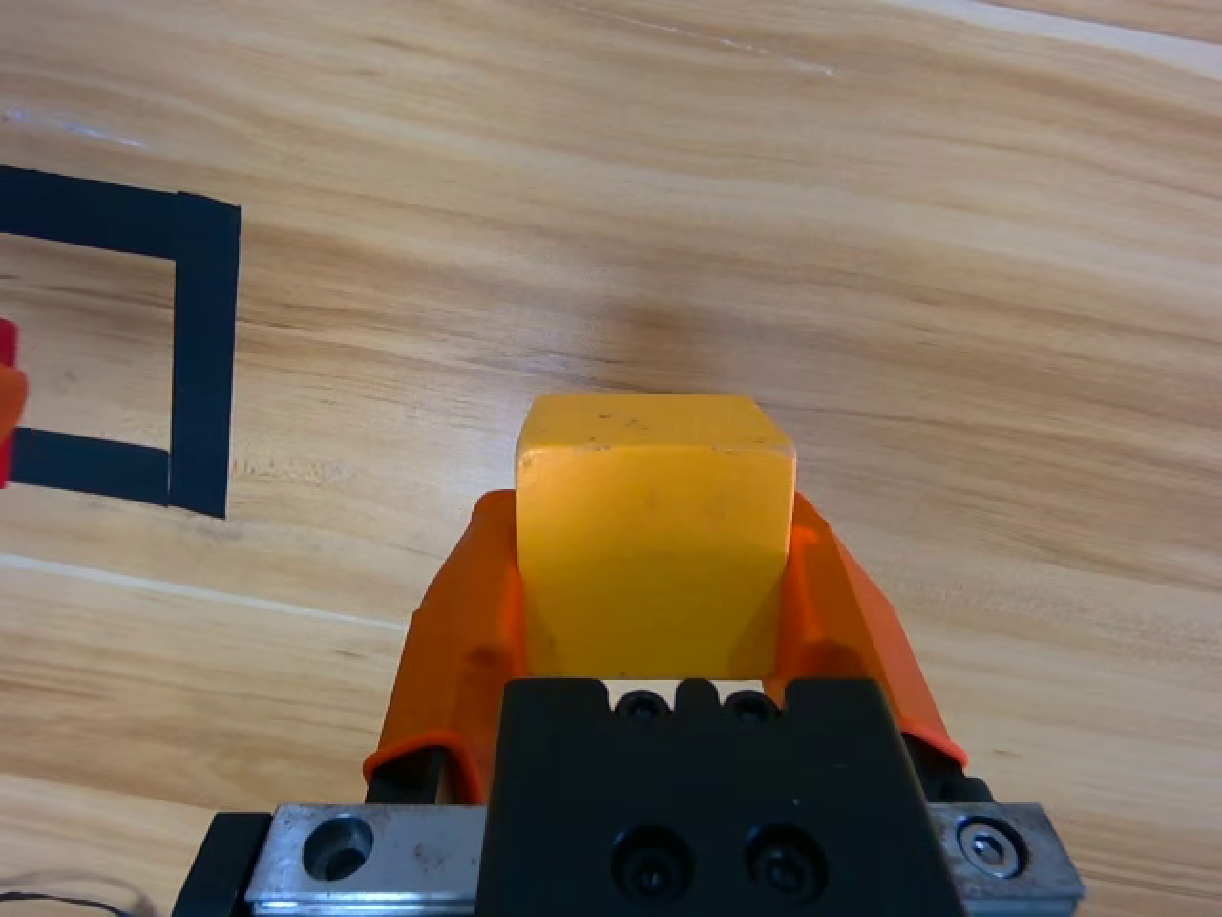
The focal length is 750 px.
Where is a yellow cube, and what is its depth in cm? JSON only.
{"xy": [655, 497], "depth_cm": 11.3}
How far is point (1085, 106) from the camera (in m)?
0.211
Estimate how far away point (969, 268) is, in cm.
22.4
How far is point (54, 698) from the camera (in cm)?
27.5
